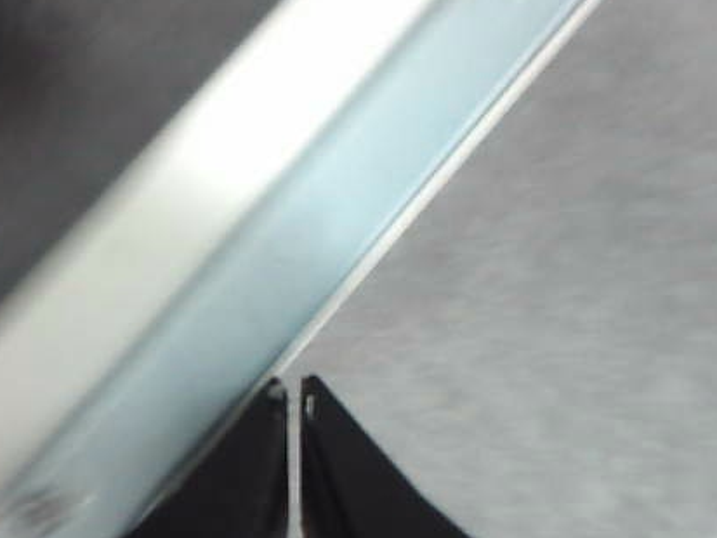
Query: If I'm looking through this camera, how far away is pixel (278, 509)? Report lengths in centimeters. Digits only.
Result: 10.2
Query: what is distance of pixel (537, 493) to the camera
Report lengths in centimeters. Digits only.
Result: 21.8
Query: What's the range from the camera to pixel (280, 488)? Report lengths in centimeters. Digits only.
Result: 10.2
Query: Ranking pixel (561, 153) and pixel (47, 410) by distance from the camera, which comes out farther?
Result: pixel (561, 153)
